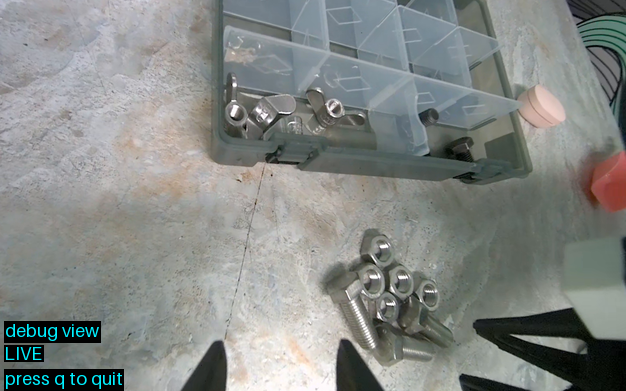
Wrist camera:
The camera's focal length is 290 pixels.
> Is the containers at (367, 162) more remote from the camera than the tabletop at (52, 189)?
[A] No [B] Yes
[B]
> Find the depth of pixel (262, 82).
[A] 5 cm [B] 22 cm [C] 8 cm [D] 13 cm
[B]
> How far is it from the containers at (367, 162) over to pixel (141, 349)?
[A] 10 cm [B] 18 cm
[B]
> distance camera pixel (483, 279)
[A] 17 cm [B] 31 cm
[B]
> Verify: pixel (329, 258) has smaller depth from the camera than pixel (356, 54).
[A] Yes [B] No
[A]
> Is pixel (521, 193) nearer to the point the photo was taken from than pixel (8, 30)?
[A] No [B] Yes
[A]
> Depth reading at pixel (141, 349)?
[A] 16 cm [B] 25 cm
[A]
